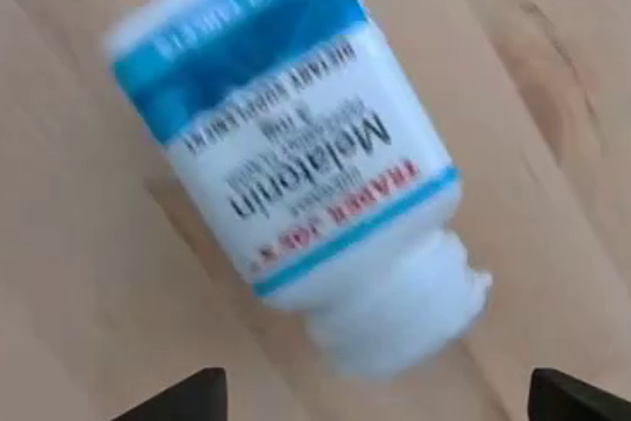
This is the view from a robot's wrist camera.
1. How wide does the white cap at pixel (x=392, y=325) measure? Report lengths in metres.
0.019 metres.
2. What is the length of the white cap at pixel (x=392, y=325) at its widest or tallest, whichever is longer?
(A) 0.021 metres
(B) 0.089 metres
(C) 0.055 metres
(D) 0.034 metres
D
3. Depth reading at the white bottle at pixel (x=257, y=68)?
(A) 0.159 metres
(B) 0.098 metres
B
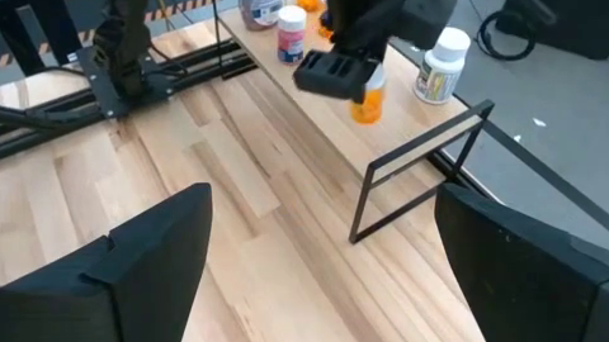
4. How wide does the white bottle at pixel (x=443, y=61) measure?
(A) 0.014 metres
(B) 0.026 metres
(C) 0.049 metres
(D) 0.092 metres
C
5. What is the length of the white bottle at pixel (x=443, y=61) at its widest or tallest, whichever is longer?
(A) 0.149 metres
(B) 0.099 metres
B
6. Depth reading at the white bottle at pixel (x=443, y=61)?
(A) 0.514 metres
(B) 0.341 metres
A
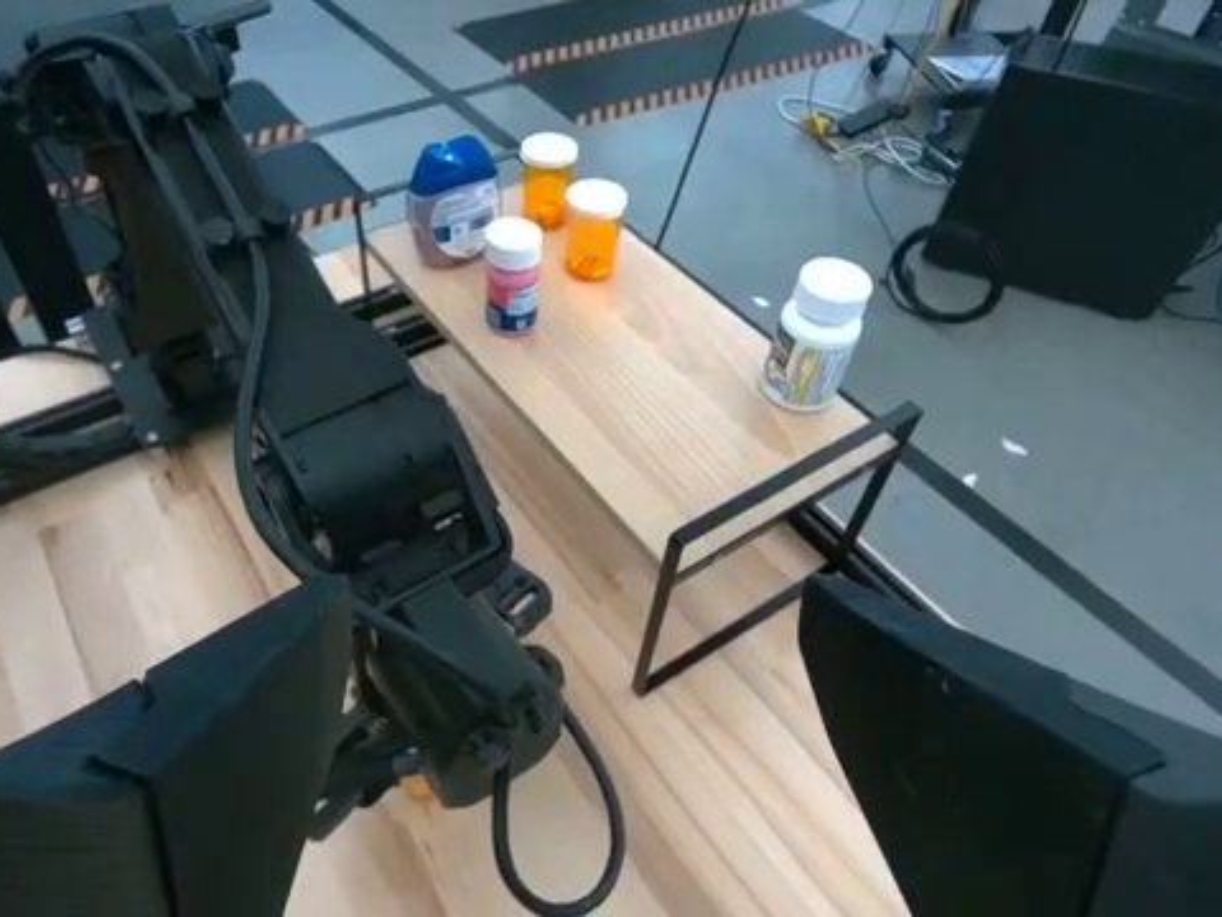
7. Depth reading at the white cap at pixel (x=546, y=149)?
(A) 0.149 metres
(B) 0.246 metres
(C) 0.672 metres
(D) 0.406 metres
C
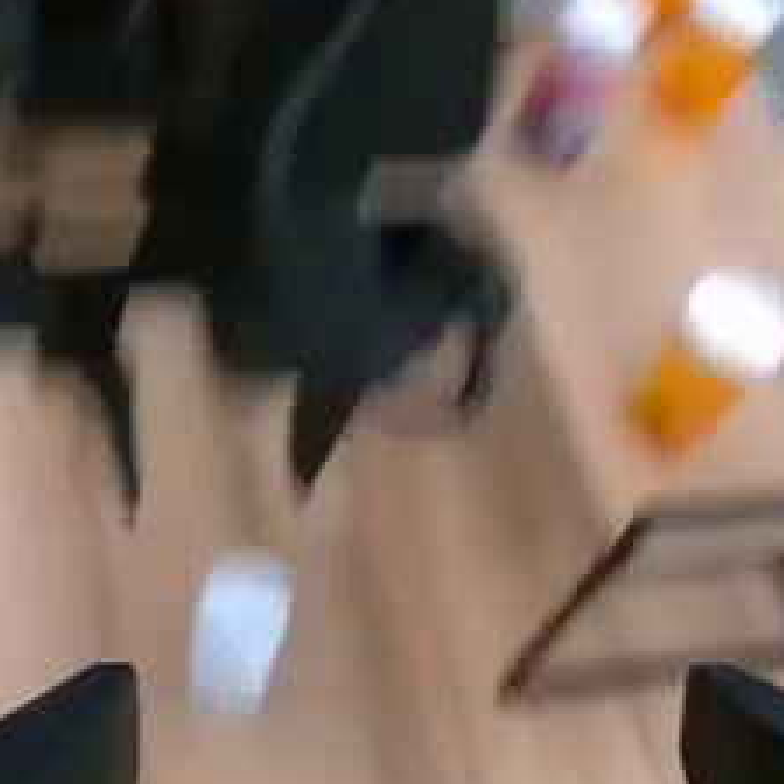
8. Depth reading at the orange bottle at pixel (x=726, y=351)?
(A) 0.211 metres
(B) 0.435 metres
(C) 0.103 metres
B
